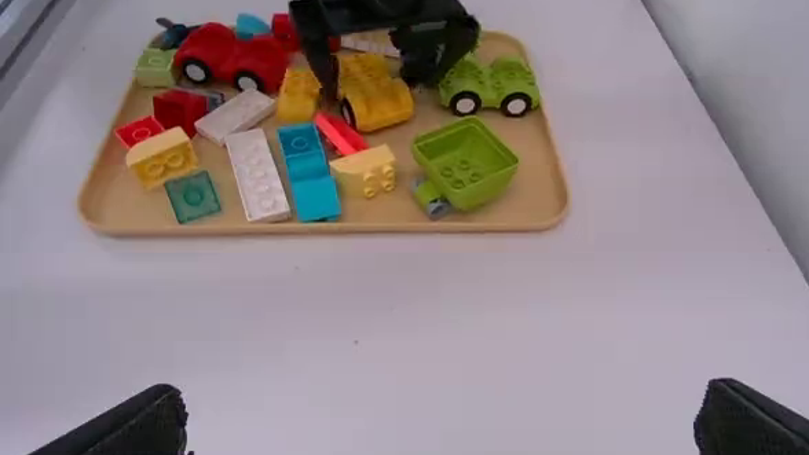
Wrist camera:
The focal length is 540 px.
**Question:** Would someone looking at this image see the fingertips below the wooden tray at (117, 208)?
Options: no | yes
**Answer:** yes

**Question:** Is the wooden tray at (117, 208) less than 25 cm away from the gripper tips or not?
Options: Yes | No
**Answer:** No

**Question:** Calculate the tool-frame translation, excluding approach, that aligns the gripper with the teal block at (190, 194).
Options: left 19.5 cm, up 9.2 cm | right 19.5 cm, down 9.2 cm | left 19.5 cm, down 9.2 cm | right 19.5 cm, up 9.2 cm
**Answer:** left 19.5 cm, down 9.2 cm

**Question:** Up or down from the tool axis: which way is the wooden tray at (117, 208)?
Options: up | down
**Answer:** down

